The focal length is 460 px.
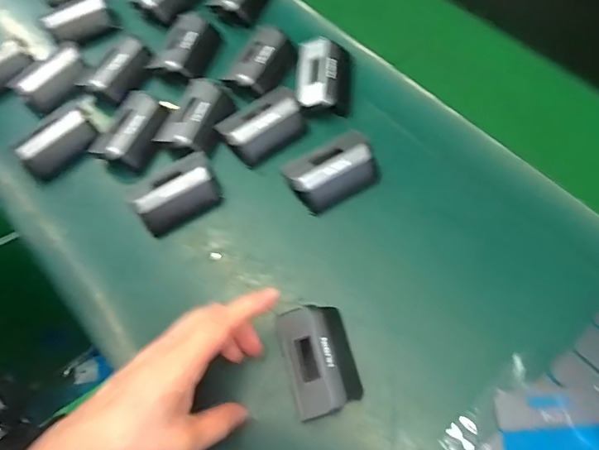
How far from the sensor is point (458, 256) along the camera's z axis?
361mm

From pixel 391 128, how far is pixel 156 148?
0.21 m

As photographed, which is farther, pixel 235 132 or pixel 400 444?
pixel 235 132

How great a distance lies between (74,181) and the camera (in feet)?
1.37

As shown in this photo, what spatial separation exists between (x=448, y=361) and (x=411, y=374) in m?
0.03

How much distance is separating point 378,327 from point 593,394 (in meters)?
0.15

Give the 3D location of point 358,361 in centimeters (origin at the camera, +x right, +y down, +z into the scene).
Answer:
(4.3, 10.1, 34.0)

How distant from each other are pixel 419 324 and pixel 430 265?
47 millimetres

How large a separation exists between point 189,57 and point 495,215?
0.32 meters

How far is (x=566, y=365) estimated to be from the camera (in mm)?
325

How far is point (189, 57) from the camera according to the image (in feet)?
1.48

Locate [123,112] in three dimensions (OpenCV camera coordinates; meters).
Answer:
(-0.160, -0.103, 0.422)

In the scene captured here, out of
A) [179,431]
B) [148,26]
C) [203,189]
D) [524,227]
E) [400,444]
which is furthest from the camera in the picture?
[148,26]

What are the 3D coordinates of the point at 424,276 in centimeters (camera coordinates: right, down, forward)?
(9.7, 4.0, 36.1)

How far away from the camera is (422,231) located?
37.5 cm

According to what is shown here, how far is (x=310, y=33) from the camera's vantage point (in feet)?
1.46

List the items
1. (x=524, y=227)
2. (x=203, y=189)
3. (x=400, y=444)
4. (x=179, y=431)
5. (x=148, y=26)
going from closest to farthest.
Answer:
(x=179, y=431) < (x=400, y=444) < (x=524, y=227) < (x=203, y=189) < (x=148, y=26)

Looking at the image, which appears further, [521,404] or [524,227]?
[524,227]

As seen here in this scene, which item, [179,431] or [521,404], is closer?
[179,431]

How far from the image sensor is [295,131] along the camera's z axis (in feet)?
1.38

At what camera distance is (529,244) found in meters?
0.35

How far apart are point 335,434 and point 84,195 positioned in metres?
0.29

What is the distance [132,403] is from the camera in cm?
27.1
